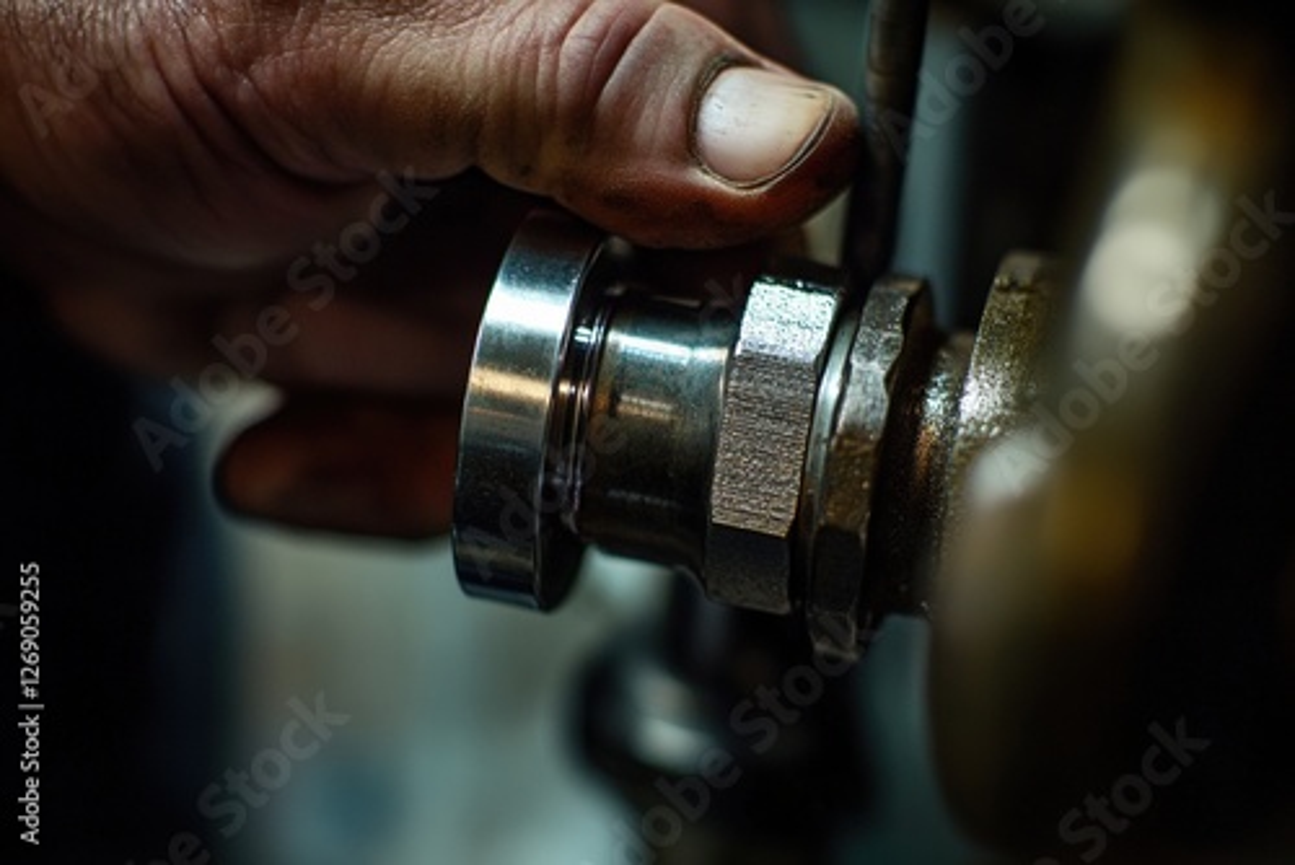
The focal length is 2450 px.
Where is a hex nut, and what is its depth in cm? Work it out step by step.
Position in the image: (765, 441)
Endpoints: (739, 604), (793, 278)
Apparent size = √((793 − 739)² + (604 − 278)²) = 330 px
True size ≈ 3.3 cm
Distance = focal length × true size / apparent size = 2450 × 3.3 / 330 = 24.5 cm
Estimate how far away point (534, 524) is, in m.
0.250
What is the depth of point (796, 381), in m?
0.244
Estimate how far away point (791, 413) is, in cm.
24.3
